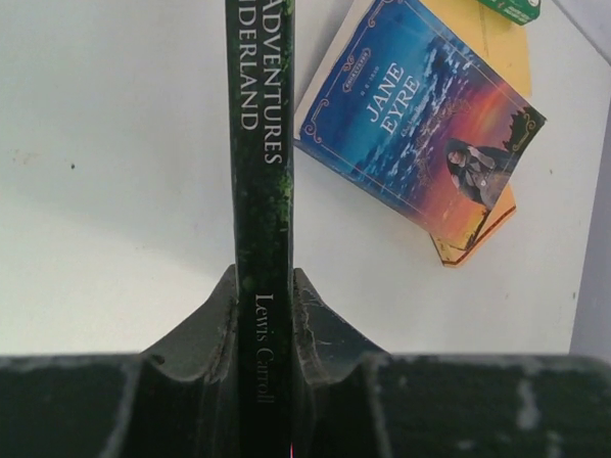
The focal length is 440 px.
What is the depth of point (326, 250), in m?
0.386
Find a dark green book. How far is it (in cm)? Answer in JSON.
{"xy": [256, 223], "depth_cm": 10.1}
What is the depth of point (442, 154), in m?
0.391
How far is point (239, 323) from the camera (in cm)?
10.0
